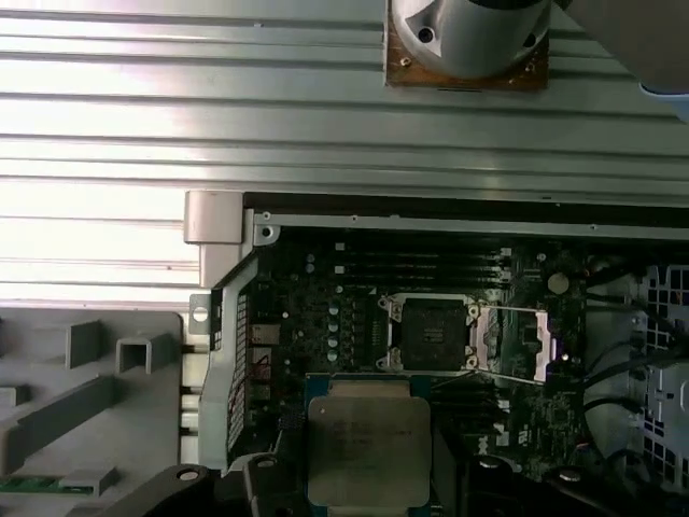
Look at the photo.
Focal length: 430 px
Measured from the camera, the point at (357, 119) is 16.4 inches away.
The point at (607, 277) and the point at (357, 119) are 11.2 inches apart.
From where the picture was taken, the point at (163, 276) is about 16.2 inches away.
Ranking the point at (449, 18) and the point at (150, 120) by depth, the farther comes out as the point at (150, 120).
